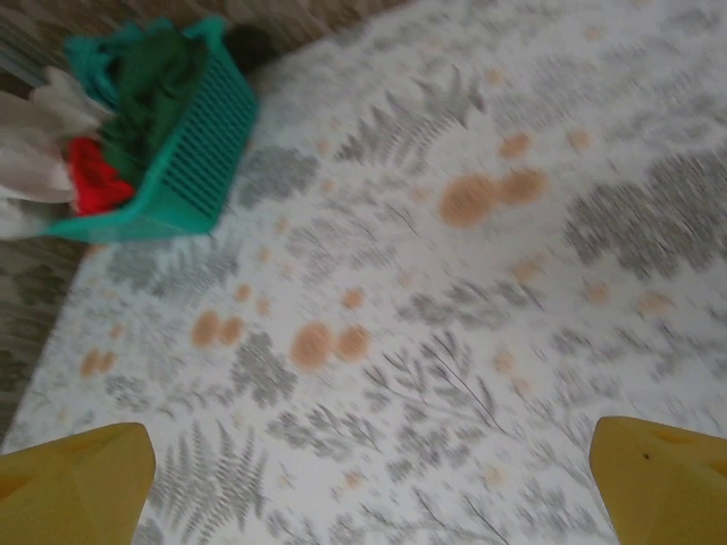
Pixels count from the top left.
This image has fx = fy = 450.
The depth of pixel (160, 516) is 38.6cm.
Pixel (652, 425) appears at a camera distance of 8.5cm.
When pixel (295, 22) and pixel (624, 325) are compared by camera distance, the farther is pixel (295, 22).
